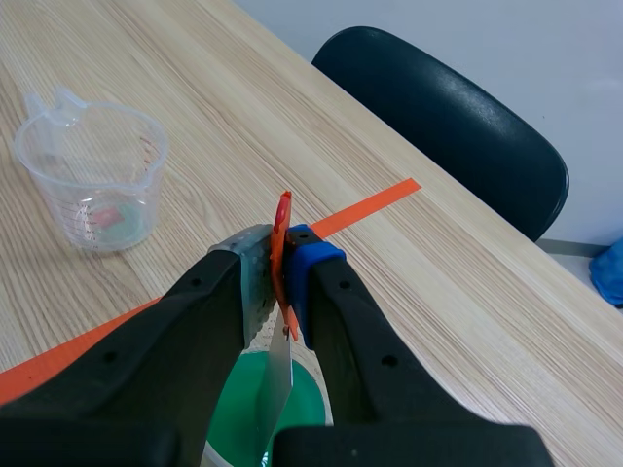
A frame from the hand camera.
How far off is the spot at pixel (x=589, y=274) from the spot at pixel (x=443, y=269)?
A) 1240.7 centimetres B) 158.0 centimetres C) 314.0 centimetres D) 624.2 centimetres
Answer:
B
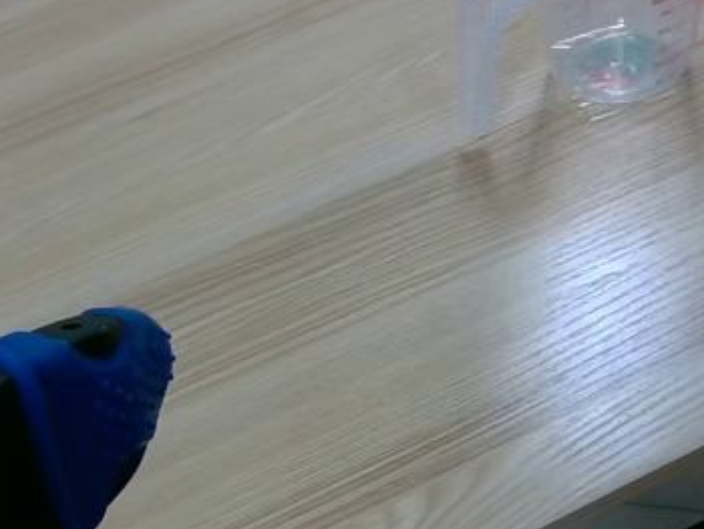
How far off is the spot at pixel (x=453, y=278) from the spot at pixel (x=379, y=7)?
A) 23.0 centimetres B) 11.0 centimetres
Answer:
A
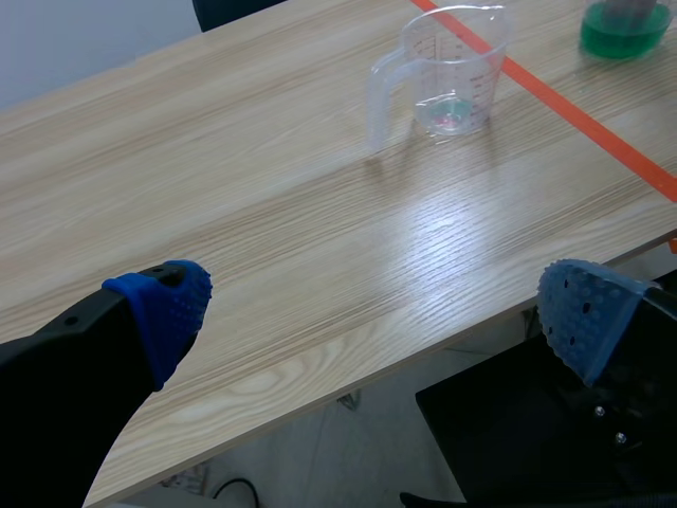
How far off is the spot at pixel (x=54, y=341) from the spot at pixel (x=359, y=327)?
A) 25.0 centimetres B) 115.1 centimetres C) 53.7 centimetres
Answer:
A
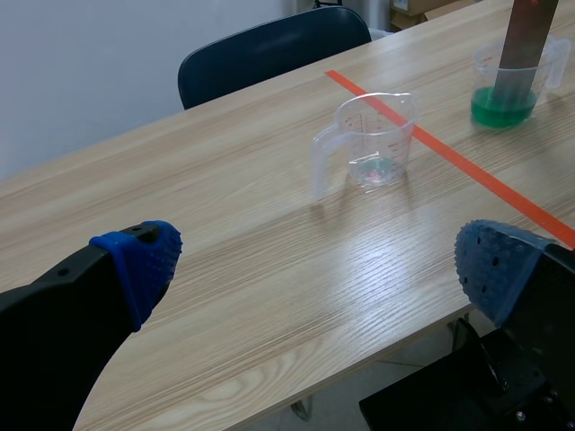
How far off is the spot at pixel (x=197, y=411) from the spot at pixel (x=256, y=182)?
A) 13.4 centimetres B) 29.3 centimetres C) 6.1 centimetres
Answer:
B
